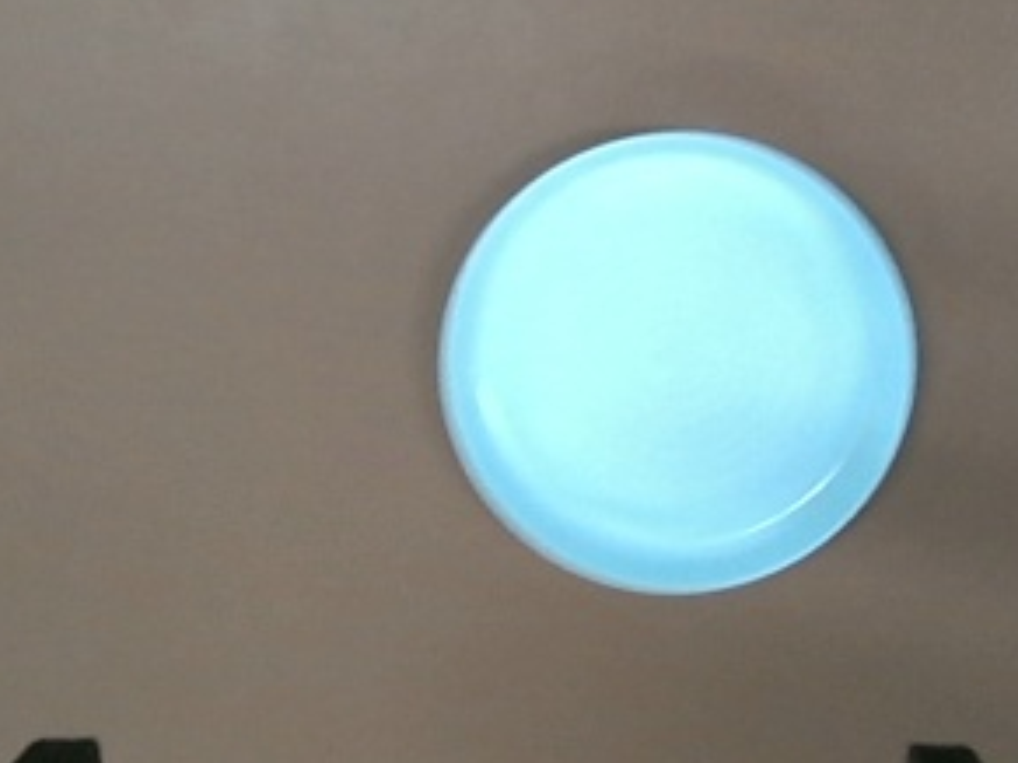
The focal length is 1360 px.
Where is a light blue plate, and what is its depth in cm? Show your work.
Position in the image: (683, 344)
Endpoints: (442, 364), (914, 364)
Apparent size = 914 − 442 = 472 px
Physical size ≈ 18.8 cm
Distance = focal length × physical size / apparent size = 1360 × 18.8 / 472 = 54.2 cm
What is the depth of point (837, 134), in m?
0.540
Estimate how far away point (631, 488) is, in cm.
56.1
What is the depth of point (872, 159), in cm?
54.1
